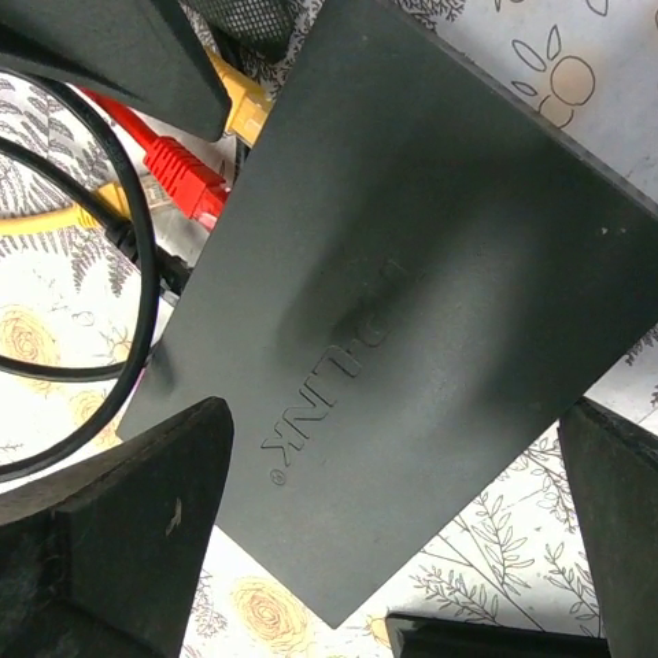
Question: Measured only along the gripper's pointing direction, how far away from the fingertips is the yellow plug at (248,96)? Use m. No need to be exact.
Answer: 0.06 m

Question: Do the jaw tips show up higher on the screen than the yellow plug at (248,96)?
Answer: no

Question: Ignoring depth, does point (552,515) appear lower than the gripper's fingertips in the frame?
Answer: yes

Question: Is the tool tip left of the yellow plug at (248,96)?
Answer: no

